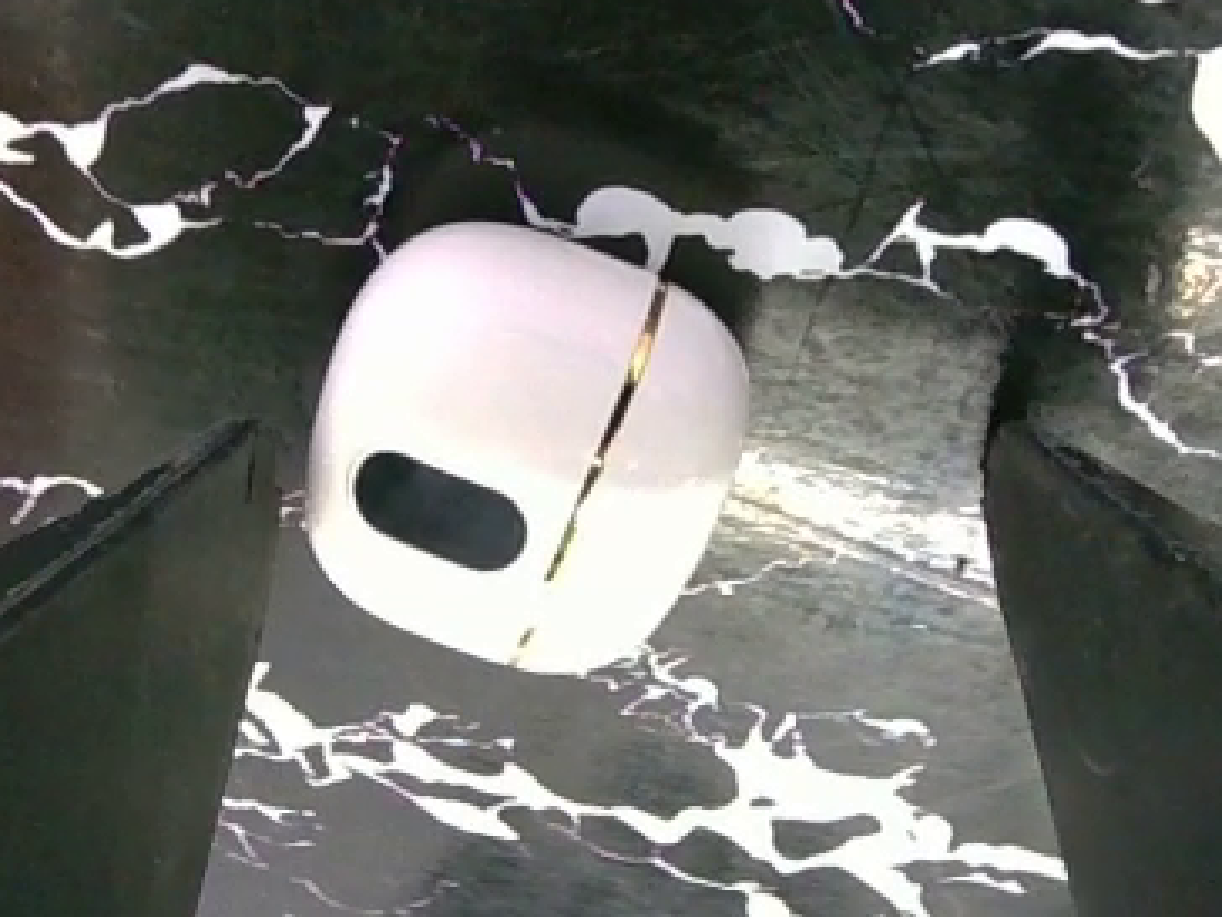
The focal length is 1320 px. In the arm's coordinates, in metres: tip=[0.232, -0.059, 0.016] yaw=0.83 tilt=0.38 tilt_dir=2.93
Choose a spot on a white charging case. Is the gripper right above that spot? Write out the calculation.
White charging case: pixel (532, 404)
Spot straight below the gripper: (621, 457)
Gap right in the image ≈ -0.006 m
Gap up in the image ≈ 0.017 m
Image right, in the arm's axes = (cos(yaw), sin(yaw)) = (cos(0.83), sin(0.83)) = (0.675, 0.738)
Image up, in the arm's axes = (-sin(yaw), cos(yaw)) = (-0.738, 0.675)
Move = gap right · image right + gap up · image up = -0.006 · (0.675, 0.738) + 0.017 · (-0.738, 0.675) = (-0.017, 0.007) m
New position = tip + move = (0.232, -0.059) + (-0.017, 0.007) = (0.215, -0.052) m
Length of the move = √((-0.017)² + 0.007²) = 0.018 m
Lined up (within 0.02 m)? 0.018 < 0.02, so yes
